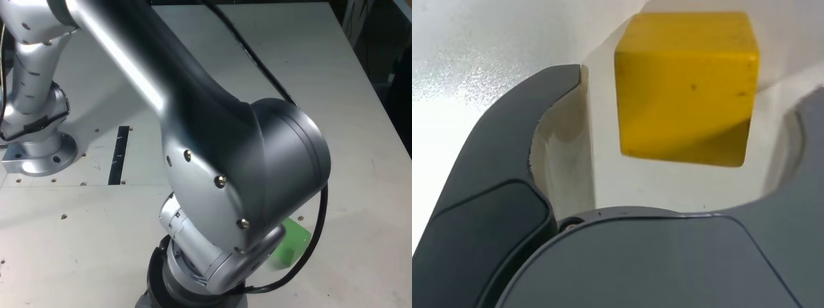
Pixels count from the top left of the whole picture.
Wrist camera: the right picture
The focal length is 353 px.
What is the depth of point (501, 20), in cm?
15.3
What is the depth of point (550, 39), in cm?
15.1
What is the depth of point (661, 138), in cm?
10.7
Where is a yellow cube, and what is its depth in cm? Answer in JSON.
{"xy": [686, 97], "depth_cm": 9.8}
